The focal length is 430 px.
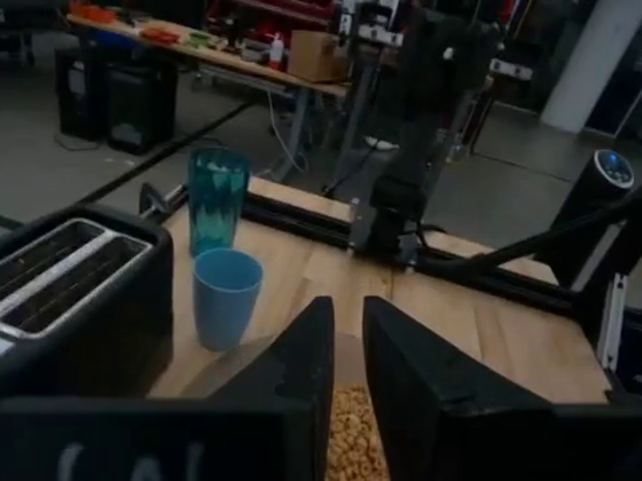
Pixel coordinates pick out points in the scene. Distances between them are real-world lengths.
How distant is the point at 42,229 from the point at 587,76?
256.10 inches

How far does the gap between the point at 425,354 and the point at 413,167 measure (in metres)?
0.630

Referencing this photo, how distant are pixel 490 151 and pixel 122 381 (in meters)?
5.197

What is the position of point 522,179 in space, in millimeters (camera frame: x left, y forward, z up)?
(-2047, 4414, 619)

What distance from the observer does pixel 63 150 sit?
2660 mm

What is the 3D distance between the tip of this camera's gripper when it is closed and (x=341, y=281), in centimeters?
58.9

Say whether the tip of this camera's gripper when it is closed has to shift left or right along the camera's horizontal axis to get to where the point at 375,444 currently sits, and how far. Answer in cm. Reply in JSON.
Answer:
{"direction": "right", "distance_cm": 4.2}

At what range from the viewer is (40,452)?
3.4cm

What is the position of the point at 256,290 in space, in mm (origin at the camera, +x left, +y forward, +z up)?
(71, 474, -55)

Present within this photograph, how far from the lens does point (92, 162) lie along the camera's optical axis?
2.622 m

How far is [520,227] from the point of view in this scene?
3.329 m

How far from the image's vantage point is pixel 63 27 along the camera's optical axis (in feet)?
10.620

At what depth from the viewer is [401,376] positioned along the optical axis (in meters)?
0.075

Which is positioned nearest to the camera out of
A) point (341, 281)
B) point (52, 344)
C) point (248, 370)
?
point (248, 370)

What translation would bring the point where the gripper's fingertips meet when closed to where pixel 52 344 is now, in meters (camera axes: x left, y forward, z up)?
(0.186, 0.172, -0.048)

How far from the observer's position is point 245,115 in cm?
408.9

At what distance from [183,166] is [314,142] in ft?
4.051

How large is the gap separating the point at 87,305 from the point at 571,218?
1.355 meters

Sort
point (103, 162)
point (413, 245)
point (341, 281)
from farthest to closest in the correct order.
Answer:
1. point (103, 162)
2. point (413, 245)
3. point (341, 281)

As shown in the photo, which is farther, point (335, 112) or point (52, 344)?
point (335, 112)

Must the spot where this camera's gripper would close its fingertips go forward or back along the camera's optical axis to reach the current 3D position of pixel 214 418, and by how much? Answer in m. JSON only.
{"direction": "back", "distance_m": 0.075}

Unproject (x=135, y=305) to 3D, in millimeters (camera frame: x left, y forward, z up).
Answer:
(159, 370, -56)

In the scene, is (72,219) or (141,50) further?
(141,50)

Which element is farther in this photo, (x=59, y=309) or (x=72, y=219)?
(x=72, y=219)

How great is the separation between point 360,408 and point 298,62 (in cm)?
257.9

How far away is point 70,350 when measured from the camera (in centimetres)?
29.7

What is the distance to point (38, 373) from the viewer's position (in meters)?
0.273
